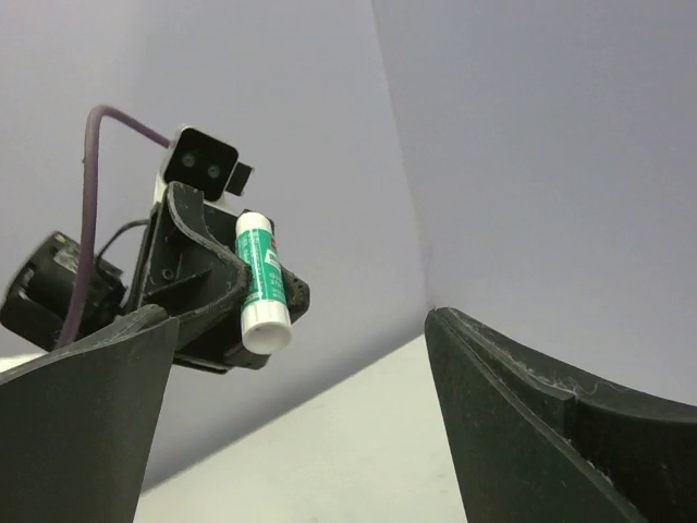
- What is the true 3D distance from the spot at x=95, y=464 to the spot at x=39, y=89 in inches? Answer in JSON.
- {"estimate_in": 25.5}
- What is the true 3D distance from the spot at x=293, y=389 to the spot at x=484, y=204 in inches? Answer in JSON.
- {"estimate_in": 18.8}
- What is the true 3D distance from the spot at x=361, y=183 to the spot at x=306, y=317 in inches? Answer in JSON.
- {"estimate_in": 10.5}
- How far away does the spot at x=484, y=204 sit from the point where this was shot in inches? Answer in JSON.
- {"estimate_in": 31.6}
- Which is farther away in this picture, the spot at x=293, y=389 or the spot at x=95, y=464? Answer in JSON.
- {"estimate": "spot at x=293, y=389"}
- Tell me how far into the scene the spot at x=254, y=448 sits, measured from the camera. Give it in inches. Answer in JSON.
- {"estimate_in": 30.6}
